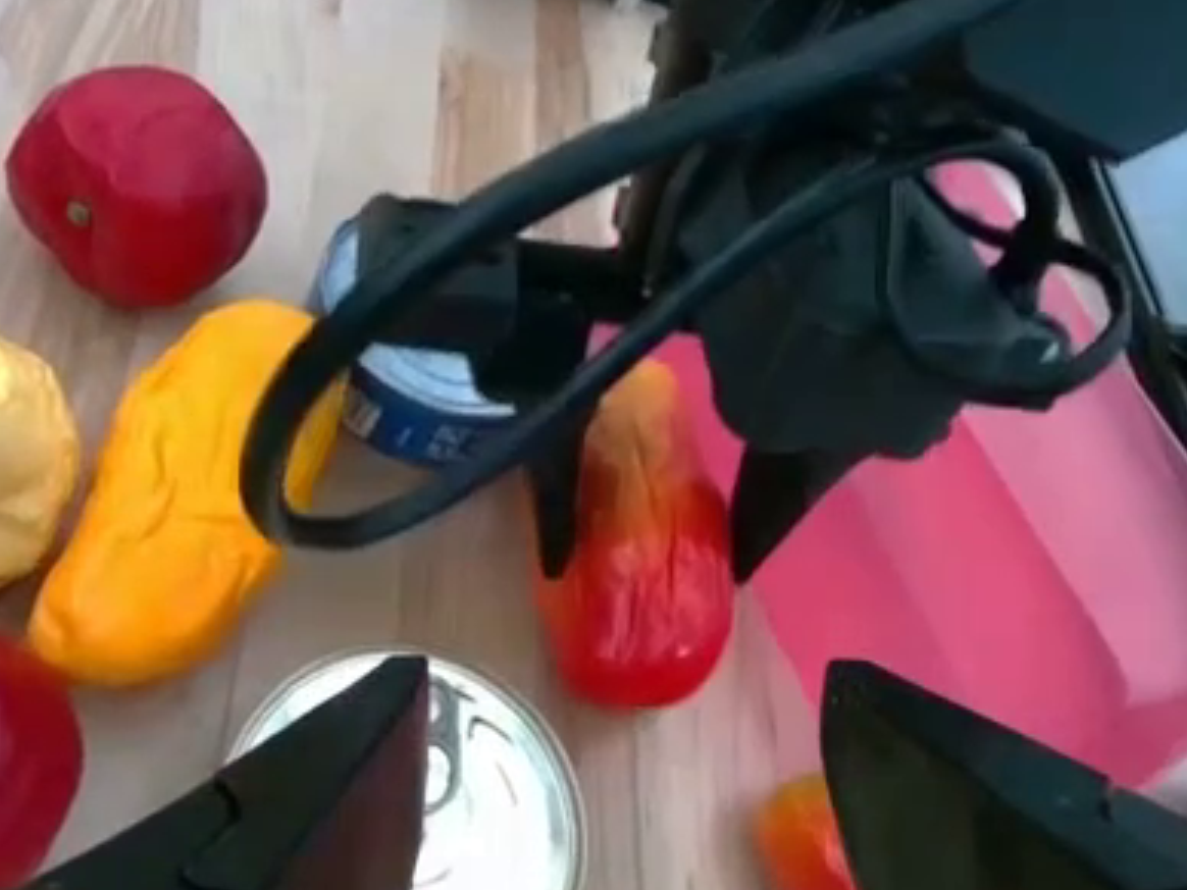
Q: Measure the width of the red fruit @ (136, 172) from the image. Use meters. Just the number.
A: 0.062
